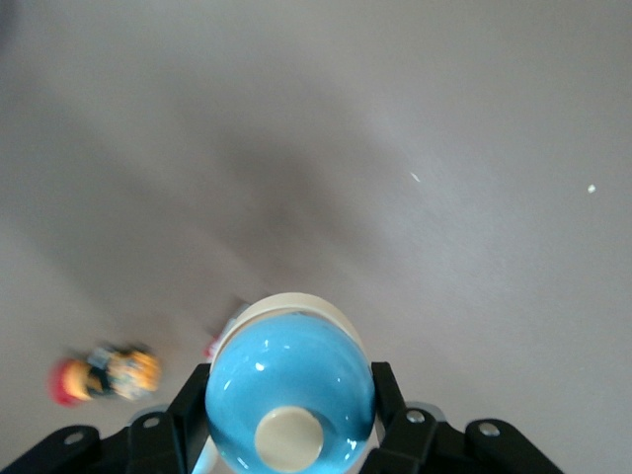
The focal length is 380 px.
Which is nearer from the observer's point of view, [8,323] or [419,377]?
[419,377]

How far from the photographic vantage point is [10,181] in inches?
12.64

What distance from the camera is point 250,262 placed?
1.025 ft

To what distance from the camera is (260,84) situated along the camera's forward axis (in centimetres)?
28.6

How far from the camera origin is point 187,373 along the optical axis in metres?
0.336

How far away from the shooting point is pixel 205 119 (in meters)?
0.295

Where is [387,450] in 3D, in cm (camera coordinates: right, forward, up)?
(1.7, 9.1, -5.1)

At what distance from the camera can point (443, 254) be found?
11.61 inches

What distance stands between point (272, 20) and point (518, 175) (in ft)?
0.701

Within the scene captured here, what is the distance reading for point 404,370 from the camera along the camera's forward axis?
314 mm

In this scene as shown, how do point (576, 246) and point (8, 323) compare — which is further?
point (8, 323)

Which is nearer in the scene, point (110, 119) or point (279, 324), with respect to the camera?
point (279, 324)

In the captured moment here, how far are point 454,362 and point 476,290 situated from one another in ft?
0.205

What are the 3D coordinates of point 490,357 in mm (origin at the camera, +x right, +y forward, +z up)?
(138, 305, -96)

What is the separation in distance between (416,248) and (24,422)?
0.401m

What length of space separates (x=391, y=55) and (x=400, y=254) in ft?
0.481

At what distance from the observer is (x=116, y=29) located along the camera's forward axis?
29.0 centimetres

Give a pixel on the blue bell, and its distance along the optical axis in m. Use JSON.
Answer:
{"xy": [288, 396], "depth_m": 0.112}
